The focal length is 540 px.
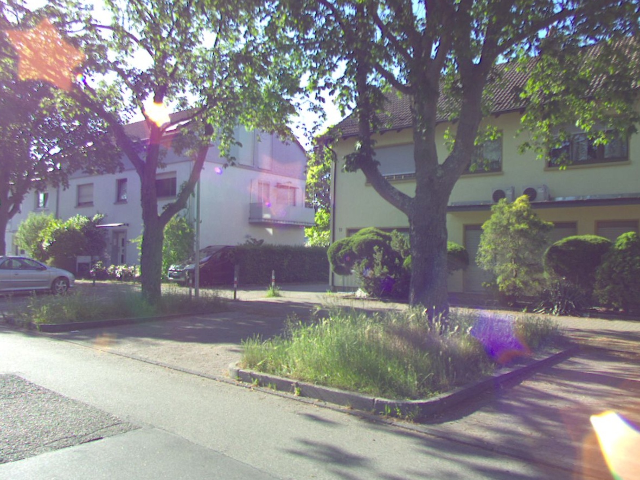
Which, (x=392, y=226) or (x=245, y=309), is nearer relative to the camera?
(x=245, y=309)

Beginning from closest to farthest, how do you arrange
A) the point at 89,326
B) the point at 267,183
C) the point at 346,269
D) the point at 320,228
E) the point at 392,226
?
the point at 89,326 → the point at 346,269 → the point at 392,226 → the point at 267,183 → the point at 320,228

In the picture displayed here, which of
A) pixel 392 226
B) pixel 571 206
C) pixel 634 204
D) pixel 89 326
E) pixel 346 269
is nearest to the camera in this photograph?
pixel 89 326

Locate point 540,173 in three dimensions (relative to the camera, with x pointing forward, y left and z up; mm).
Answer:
(16684, -6780, 1989)

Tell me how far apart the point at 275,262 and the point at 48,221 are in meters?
19.3

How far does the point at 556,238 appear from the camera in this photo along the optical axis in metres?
16.5

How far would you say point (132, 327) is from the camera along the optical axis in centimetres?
1193

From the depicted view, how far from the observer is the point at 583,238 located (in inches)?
626

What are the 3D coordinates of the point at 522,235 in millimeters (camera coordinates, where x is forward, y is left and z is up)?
(14066, -5259, 118)

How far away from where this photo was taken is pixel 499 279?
1488 centimetres

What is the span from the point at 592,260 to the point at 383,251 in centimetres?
605

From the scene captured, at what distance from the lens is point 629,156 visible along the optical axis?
1525cm

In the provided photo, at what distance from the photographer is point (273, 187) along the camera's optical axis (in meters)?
31.4

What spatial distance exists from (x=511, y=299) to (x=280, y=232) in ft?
60.6

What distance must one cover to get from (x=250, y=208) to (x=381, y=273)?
14.6 meters

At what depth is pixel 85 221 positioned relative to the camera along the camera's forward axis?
33.1m

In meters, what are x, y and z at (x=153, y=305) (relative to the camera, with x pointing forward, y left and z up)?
(13.43, 4.13, -1.58)

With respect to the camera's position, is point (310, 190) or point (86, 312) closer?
point (86, 312)

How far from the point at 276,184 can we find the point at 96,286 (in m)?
11.4

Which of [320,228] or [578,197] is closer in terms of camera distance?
[578,197]

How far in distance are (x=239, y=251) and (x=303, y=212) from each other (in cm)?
800

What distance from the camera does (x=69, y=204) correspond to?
3445 centimetres

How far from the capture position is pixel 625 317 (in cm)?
1311
